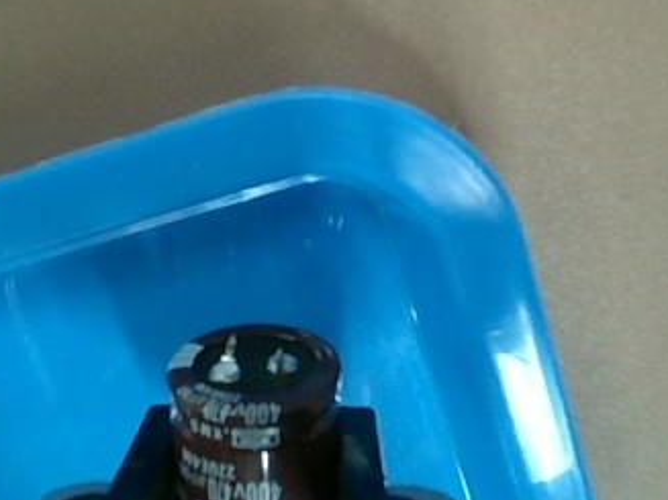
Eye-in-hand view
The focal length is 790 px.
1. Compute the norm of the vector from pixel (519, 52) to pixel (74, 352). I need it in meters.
0.113 meters.
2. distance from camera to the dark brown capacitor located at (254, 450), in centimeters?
13.1 centimeters.
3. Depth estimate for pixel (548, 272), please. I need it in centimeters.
16.9 centimeters.
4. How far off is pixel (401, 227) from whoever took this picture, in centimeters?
15.5 centimeters.
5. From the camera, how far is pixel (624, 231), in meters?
0.165 meters.
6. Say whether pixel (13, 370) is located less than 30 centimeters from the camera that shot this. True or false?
True.
